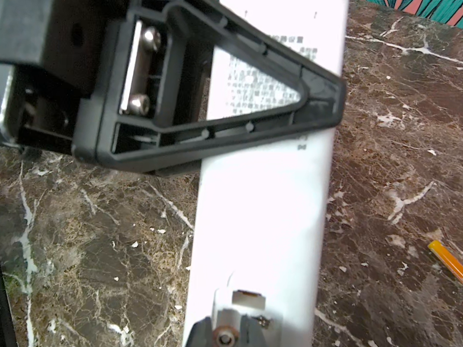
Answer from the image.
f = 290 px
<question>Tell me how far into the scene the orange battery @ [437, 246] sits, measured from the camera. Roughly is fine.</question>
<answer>around 10 in</answer>
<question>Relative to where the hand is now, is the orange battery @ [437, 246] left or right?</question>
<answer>right</answer>
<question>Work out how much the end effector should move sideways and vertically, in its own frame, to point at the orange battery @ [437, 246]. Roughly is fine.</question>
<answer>8 in to the right, 3 in down</answer>
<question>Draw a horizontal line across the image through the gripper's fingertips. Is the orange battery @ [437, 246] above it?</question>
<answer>yes</answer>
